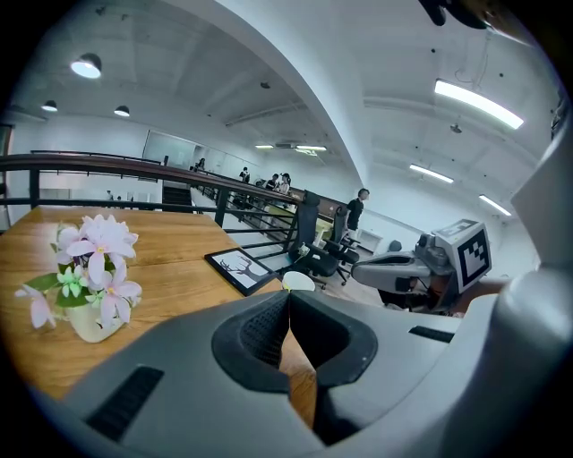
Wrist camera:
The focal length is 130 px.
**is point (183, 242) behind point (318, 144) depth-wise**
no

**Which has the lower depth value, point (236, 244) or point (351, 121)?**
point (236, 244)

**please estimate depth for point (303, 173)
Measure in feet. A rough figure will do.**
approx. 18 ft

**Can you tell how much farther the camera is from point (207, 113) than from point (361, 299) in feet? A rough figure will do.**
approx. 7 ft

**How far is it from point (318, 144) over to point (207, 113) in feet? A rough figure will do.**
approx. 15 ft

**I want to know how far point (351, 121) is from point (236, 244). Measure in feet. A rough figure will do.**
approx. 9 ft

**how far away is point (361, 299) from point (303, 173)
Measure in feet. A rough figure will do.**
approx. 17 ft

